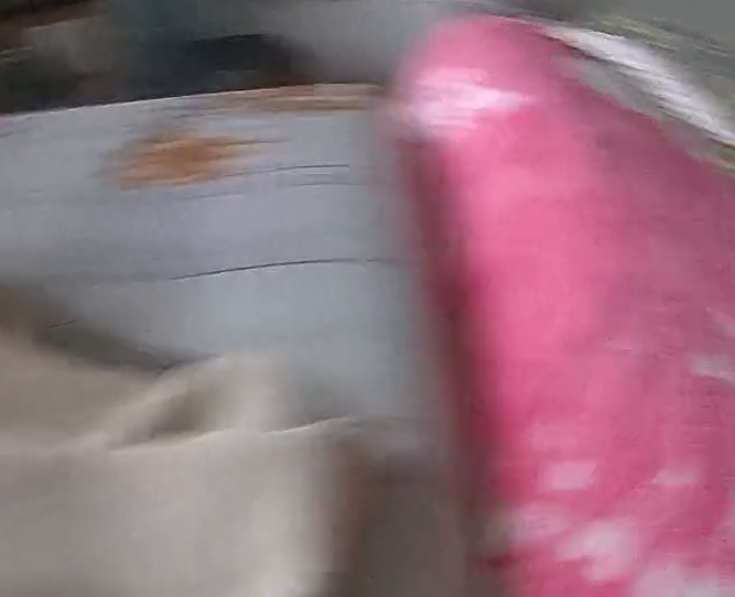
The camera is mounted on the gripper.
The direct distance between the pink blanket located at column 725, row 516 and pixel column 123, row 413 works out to 20.9 cm.
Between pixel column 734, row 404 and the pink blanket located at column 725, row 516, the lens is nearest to the pink blanket located at column 725, row 516.
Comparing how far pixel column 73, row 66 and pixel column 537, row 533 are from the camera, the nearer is pixel column 537, row 533.
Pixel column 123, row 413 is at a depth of 21.9 cm.
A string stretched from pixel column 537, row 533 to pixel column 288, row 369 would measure 10.9 cm.
